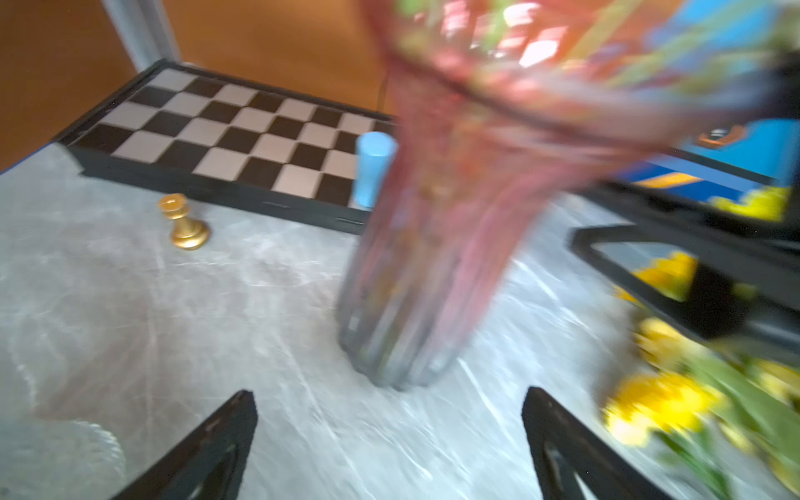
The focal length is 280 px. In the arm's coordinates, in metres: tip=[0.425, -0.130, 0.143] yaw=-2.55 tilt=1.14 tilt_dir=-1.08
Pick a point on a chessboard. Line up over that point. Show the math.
Chessboard: at (223, 139)
Going straight down, the gripper lands at: (353, 440)
Error right in the image ~ -0.151 m
Error up in the image ~ 0.231 m
Image right, in the arm's axes = (cos(yaw), sin(yaw)) = (cos(-2.55), sin(-2.55)) = (-0.830, -0.558)
Image up, in the arm's axes = (-sin(yaw), cos(yaw)) = (0.558, -0.830)
Move = error right * image right + error up * image up = -0.151 * (-0.830, -0.558) + 0.231 * (0.558, -0.830) = (0.254, -0.107) m
New position = tip + move = (0.425, -0.130) + (0.254, -0.107) = (0.679, -0.237) m
Length of the move = sqrt(0.254**2 + (-0.107)**2) = 0.276 m
Lined up to begin with (within 0.02 m)? 0.276 >= 0.02, so no
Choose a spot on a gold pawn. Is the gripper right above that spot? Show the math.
Gold pawn: at (190, 233)
Going straight down, the gripper lands at: (353, 440)
Error right in the image ~ -0.154 m
Error up in the image ~ 0.140 m
Image right, in the arm's axes = (cos(yaw), sin(yaw)) = (cos(-2.55), sin(-2.55)) = (-0.830, -0.558)
Image up, in the arm's axes = (-sin(yaw), cos(yaw)) = (0.558, -0.830)
Move = error right * image right + error up * image up = -0.154 * (-0.830, -0.558) + 0.140 * (0.558, -0.830) = (0.206, -0.030) m
New position = tip + move = (0.425, -0.130) + (0.206, -0.030) = (0.631, -0.160) m
Length of the move = sqrt(0.206**2 + (-0.030)**2) = 0.208 m
Lined up (within 0.02 m)? 0.208 >= 0.02, so no
